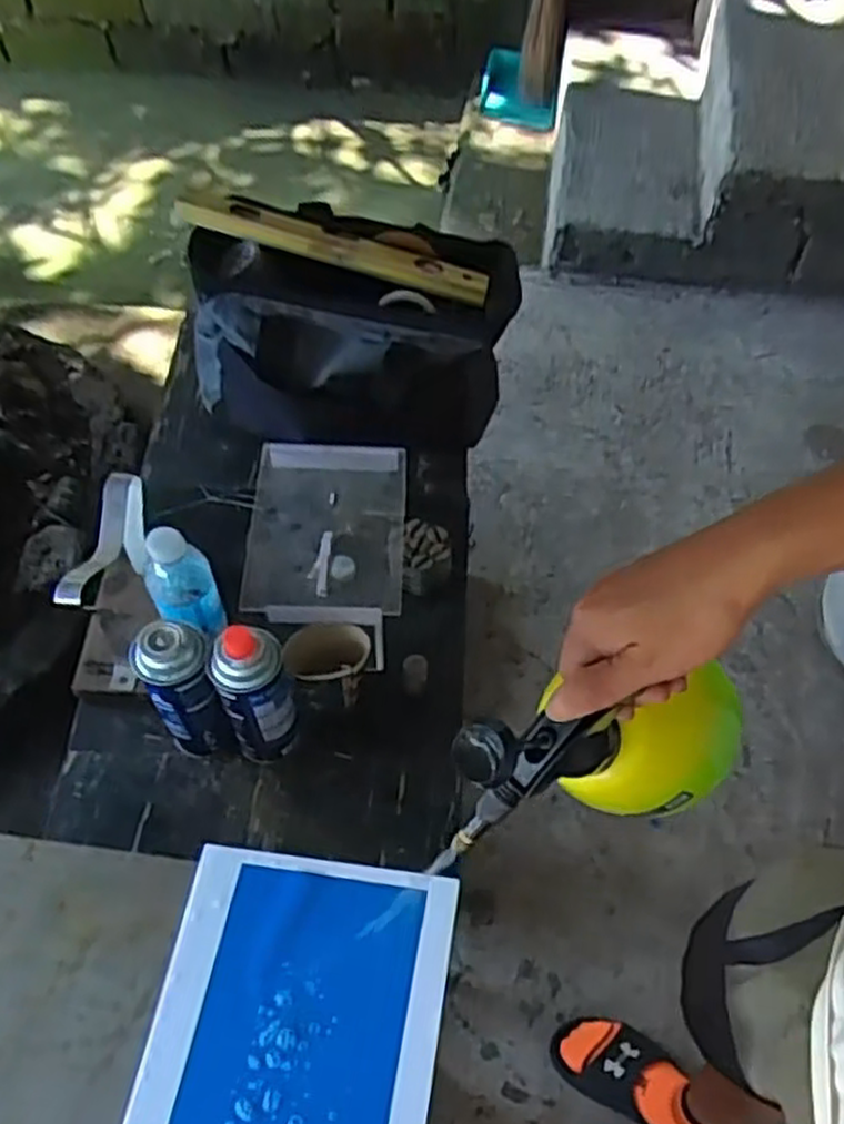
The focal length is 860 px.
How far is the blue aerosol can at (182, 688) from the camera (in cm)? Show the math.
Endpoints: (157, 618), (196, 757)
Physical size ≈ 13.9 cm
Apparent size = √((196 − 157)² + (757 − 618)²) = 144 px
Depth = focal length × physical size / apparent size = 860 × 13.9 / 144 = 83.0 cm
